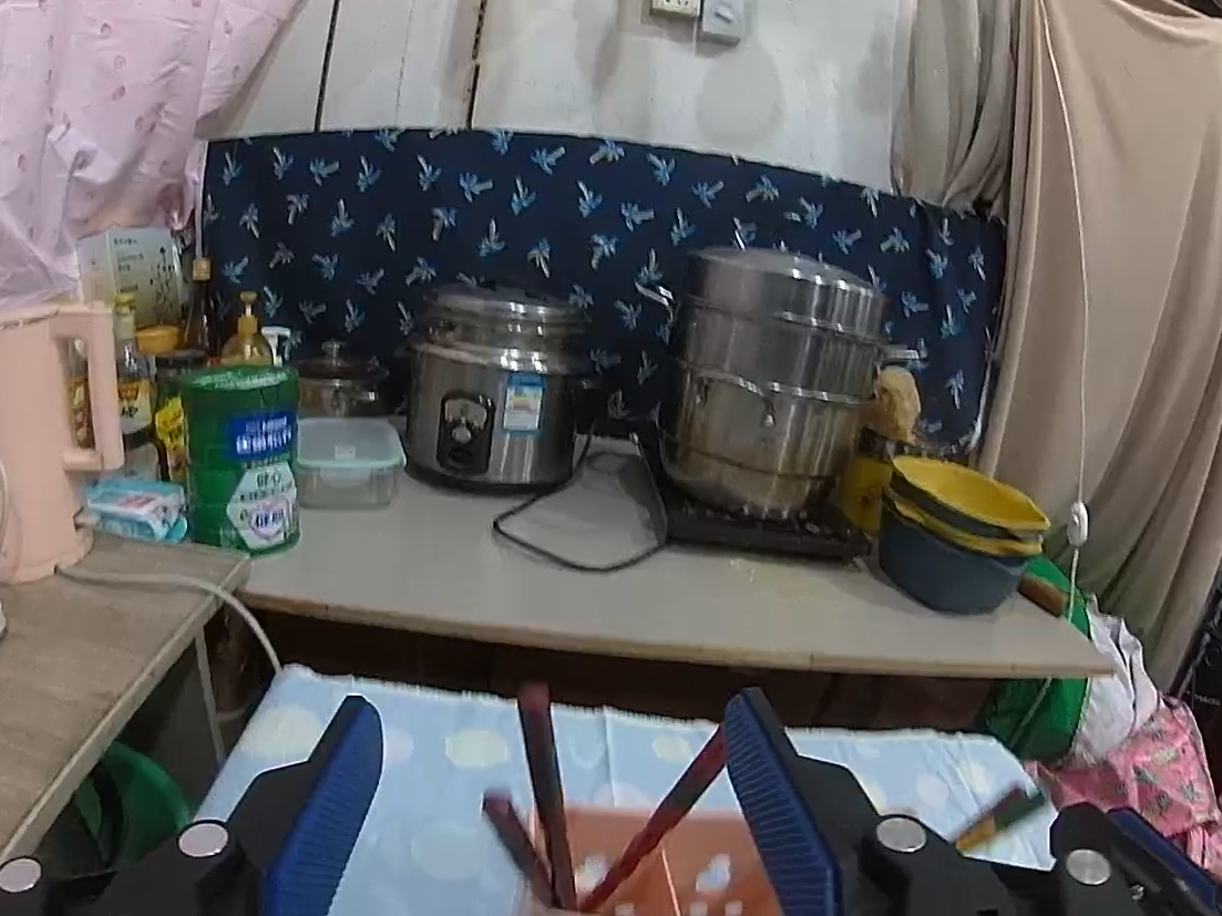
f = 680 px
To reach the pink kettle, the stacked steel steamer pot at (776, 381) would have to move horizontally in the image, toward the left.
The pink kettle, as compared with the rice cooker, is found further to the left in the image.
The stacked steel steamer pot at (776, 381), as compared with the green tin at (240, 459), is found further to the right in the image.
